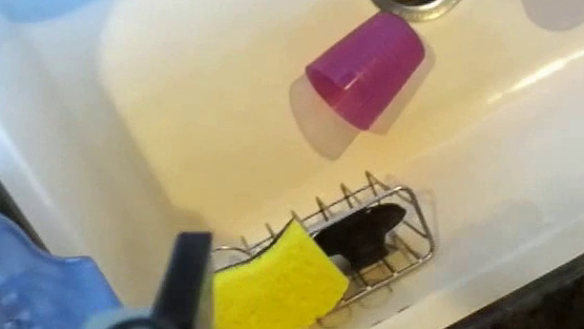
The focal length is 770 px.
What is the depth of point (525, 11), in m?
0.697
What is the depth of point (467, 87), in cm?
70.7
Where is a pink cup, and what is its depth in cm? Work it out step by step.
Pixel: (362, 70)
Opposite edges: (329, 105), (409, 26)
Span in pixels = sqrt((409 - 329)^2 + (105 - 26)^2) = 112 px
Real span ≈ 9.2 cm
Depth = focal length * real span / span in pixels = 770 * 9.2 / 112 = 63.2 cm
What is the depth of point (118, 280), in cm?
53.5
